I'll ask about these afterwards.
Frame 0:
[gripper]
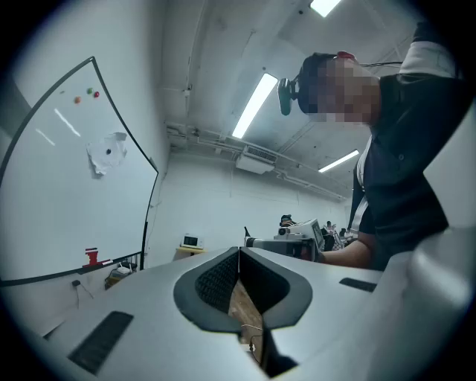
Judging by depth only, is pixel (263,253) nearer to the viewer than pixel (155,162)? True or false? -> true
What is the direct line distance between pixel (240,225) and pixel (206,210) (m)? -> approx. 0.94 m
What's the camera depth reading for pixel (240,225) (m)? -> approx. 2.81 m
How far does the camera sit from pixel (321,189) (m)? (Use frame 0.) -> approx. 3.78 m
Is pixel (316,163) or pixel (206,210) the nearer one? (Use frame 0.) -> pixel (206,210)
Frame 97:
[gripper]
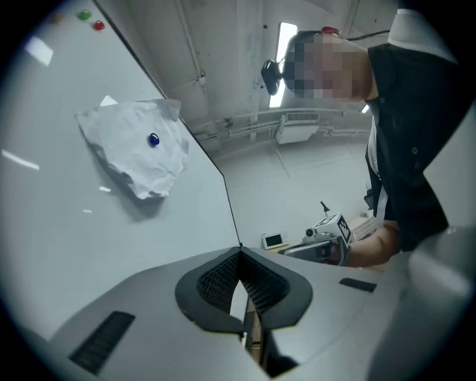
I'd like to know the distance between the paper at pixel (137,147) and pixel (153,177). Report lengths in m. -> approx. 0.07 m
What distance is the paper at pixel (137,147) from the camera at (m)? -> approx. 0.17 m
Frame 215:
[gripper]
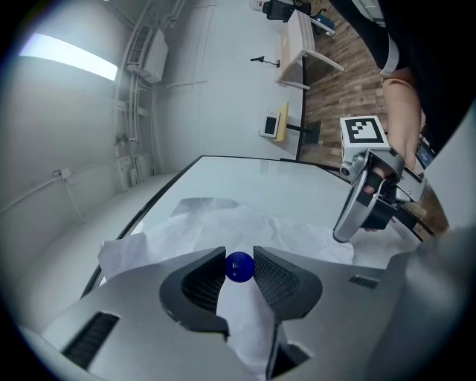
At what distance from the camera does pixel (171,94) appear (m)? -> approx. 1.57 m
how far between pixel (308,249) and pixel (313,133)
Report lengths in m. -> approx. 2.32 m
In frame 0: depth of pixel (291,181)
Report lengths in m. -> approx. 3.48 m
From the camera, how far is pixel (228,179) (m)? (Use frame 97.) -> approx. 2.56 m
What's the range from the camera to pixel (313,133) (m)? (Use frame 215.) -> approx. 1.71 m
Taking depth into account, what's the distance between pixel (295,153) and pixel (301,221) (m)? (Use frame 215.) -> approx. 2.42 m
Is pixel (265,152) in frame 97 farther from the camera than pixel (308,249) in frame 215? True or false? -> true
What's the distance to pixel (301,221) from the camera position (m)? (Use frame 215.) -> approx. 0.22 m
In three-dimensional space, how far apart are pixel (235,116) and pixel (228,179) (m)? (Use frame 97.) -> approx. 1.33 m
